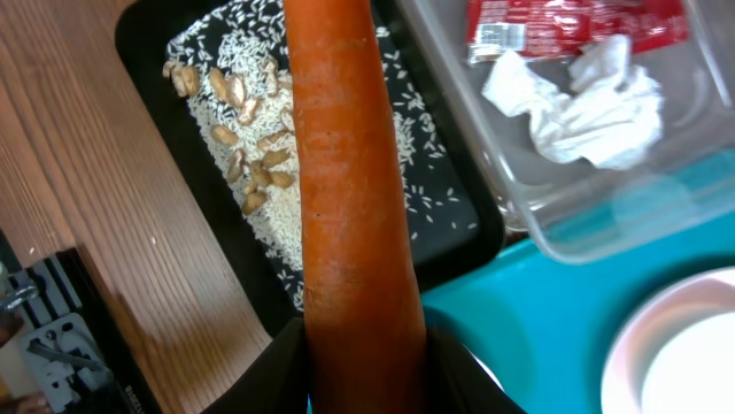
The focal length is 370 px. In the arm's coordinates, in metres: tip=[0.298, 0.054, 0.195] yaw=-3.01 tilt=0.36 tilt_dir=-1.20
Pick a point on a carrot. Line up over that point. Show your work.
Carrot: at (365, 331)
Where the gripper would land: (364, 340)
Offset right in the picture: about 0.001 m
Offset up in the picture: about 0.009 m
Picture right, in the arm's axes = (cos(yaw), sin(yaw)) = (cos(-3.01), sin(-3.01)) = (-0.991, -0.131)
Picture up, in the arm's axes = (-sin(yaw), cos(yaw)) = (0.131, -0.991)
Move = offset right * picture right + offset up * picture up = 0.001 * (-0.991, -0.131) + 0.009 * (0.131, -0.991) = (0.000, -0.009) m
New position = tip + move = (0.298, 0.054) + (0.000, -0.009) = (0.298, 0.045) m
Length of the move = sqrt(0.000^2 + (-0.009)^2) = 0.009 m
Lined up before the move (within 0.02 m)? 0.009 < 0.02, so yes
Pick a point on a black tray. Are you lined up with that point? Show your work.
Black tray: at (156, 18)
Where the gripper would land: (364, 340)
Offset right in the picture: about -0.185 m
Offset up in the picture: about 0.158 m
Picture right, in the arm's axes = (cos(yaw), sin(yaw)) = (cos(-3.01), sin(-3.01)) = (-0.991, -0.131)
Picture up, in the arm's axes = (-sin(yaw), cos(yaw)) = (0.131, -0.991)
Move = offset right * picture right + offset up * picture up = -0.185 * (-0.991, -0.131) + 0.158 * (0.131, -0.991) = (0.204, -0.132) m
New position = tip + move = (0.298, 0.054) + (0.204, -0.132) = (0.502, -0.078) m
Length of the move = sqrt(0.204^2 + (-0.132)^2) = 0.243 m
Lined up (within 0.02 m)? 0.243 >= 0.02, so no
